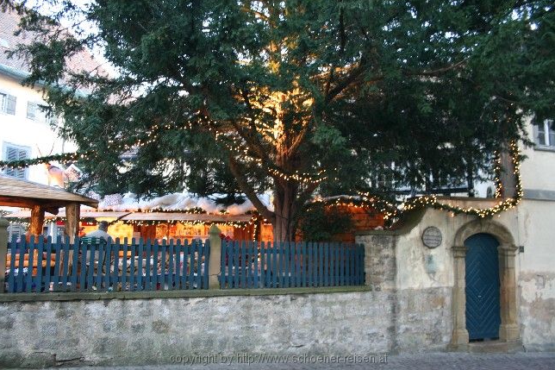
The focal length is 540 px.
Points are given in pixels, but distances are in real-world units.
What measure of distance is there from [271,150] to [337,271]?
2.78 metres

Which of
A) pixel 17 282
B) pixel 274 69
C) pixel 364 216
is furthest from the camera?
pixel 364 216

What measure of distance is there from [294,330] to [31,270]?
14.1 ft

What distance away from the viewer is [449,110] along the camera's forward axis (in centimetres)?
1052

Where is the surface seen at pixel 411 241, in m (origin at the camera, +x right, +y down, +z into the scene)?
(2.59, 1.08, 10.41)

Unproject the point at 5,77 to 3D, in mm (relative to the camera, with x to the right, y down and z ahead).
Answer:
(-11159, -4421, 22078)

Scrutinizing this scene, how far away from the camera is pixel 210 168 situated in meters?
12.1

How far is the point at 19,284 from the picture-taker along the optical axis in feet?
25.3

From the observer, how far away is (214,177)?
12609 mm

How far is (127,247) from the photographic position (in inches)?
332

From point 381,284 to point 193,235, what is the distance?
767cm

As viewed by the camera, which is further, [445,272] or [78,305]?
[445,272]

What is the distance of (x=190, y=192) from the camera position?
1296 cm

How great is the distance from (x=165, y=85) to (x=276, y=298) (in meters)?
4.02

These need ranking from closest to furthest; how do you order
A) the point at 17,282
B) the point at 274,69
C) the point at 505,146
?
the point at 17,282, the point at 274,69, the point at 505,146

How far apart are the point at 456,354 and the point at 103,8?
8.92 m

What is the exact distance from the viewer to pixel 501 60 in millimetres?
7707

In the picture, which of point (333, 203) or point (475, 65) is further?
point (333, 203)

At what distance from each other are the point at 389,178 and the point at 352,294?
2.44 metres

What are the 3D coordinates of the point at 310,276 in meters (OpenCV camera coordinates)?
(0.59, 1.63, 9.60)

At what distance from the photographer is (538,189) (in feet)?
39.6

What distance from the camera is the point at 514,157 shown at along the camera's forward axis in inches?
459
